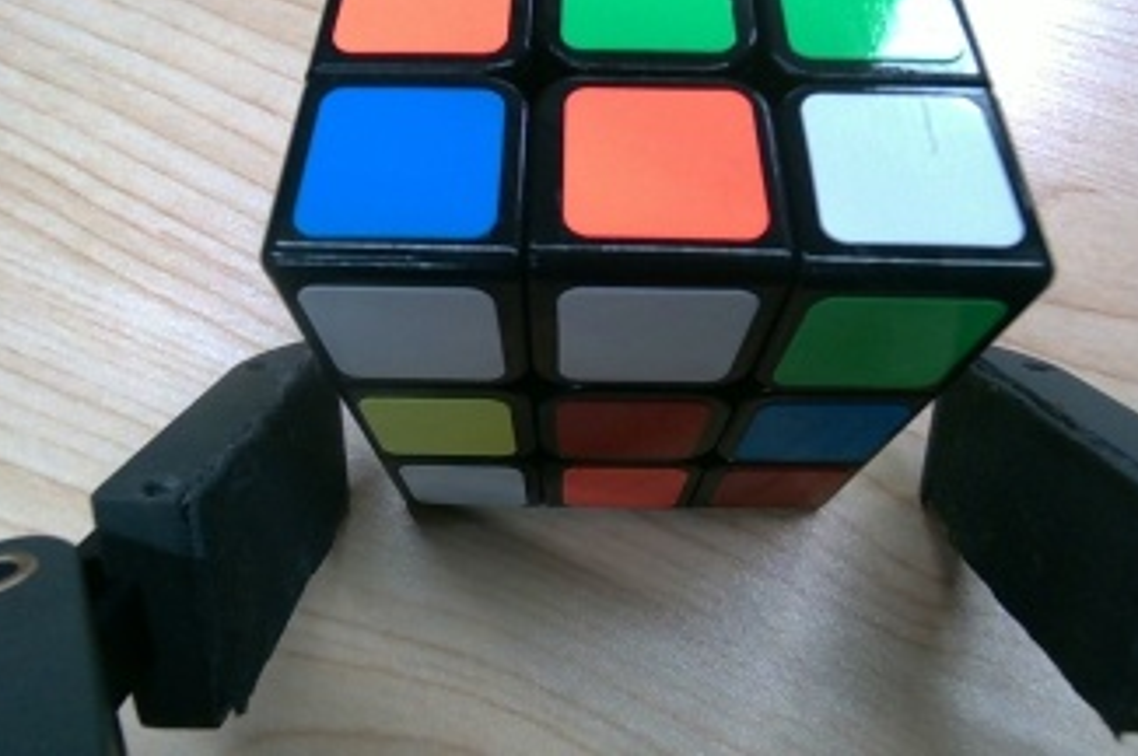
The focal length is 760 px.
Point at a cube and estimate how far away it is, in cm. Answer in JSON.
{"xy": [656, 180], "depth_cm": 5.1}
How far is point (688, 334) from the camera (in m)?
0.06
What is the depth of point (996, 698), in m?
0.09
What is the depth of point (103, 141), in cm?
13.4
